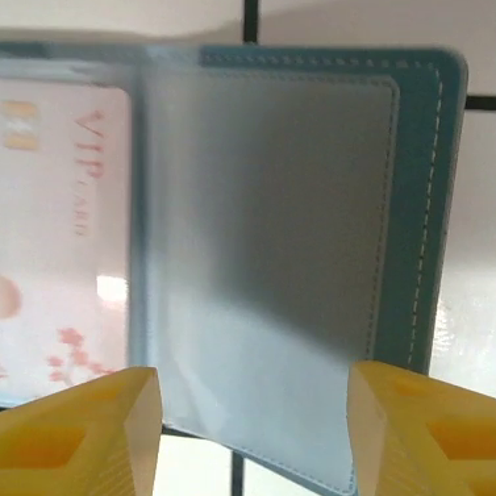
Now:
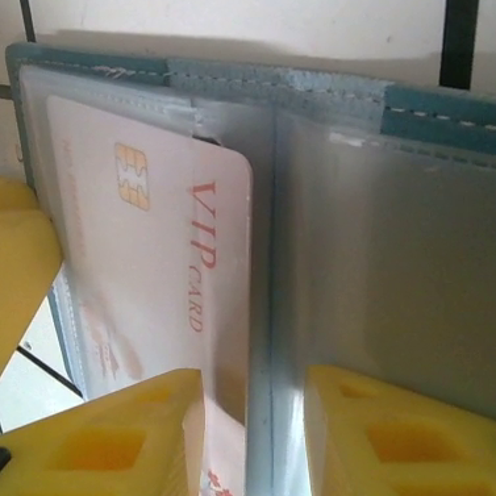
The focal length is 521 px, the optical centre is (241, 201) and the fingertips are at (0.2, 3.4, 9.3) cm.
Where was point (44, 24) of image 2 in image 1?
out of view
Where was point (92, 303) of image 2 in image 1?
out of view
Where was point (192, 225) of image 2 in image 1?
[81, 149]
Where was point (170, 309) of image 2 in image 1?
[54, 224]
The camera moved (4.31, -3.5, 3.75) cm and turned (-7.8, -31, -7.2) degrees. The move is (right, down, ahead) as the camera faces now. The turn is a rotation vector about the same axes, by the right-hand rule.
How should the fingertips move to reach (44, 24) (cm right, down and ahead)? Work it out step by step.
In image 1: out of view, so can't triangulate
Depth: about 11.8 cm
Right of the camera = (x - centre x) * depth / focal length = (44 - 241) * 11.8 / 521 = -4.5 cm
Down from the camera = (y - centre y) * depth / focal length = (24 - 201) * 11.8 / 521 = -4.0 cm
From the fingertips = (right, down, depth) - fingertips = (-4.5, -4.0, 11.8) - (0.2, 3.4, 9.3) = (-4.7, -7.4, 2.5) cm
Is that point where the fingertips would close? no
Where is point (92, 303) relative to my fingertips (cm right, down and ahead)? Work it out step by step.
In image 1: out of view, so can't triangulate
Depth: about 12.6 cm
Right of the camera = (x - centre x) * depth / focal length = (92 - 241) * 12.6 / 521 = -3.6 cm
Down from the camera = (y - centre y) * depth / focal length = (303 - 201) * 12.6 / 521 = 2.5 cm
From the fingertips = (right, down, depth) - fingertips = (-3.6, 2.5, 12.6) - (0.2, 3.4, 9.3) = (-3.8, -0.9, 3.3) cm
Is that point where the fingertips would close? no
